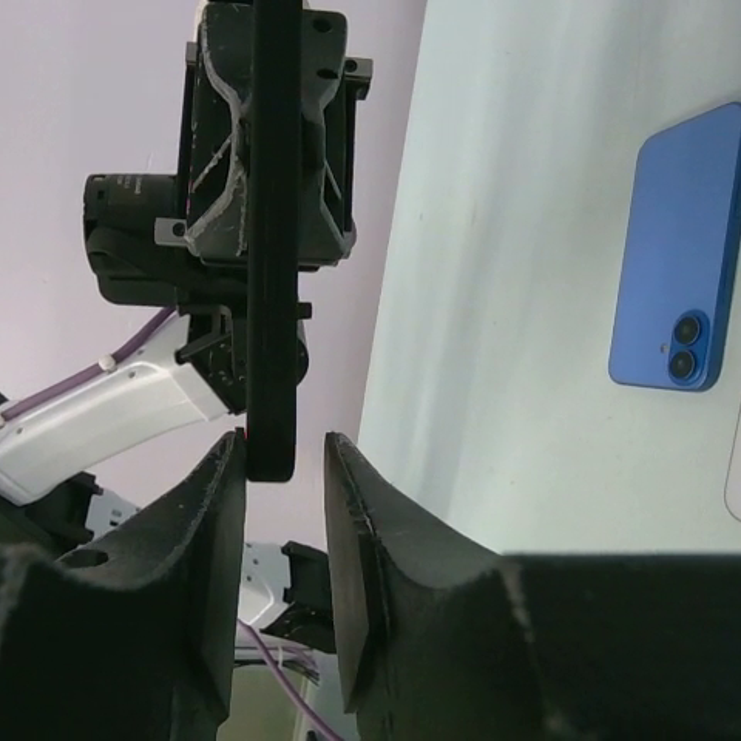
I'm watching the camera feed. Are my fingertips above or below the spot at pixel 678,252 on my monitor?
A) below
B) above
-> A
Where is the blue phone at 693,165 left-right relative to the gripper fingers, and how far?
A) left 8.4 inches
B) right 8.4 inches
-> B
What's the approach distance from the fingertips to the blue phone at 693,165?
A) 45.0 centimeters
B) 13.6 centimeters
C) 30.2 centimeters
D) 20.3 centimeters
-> D
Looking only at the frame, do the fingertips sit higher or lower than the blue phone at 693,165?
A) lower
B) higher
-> A
